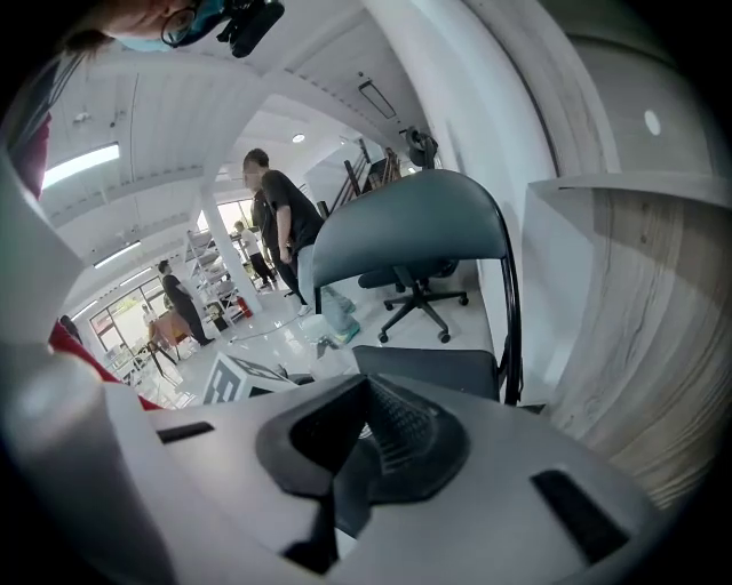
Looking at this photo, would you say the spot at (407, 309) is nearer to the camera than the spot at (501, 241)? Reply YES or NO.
NO
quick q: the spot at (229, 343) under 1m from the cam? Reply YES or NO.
NO
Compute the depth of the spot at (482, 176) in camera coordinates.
0.390m
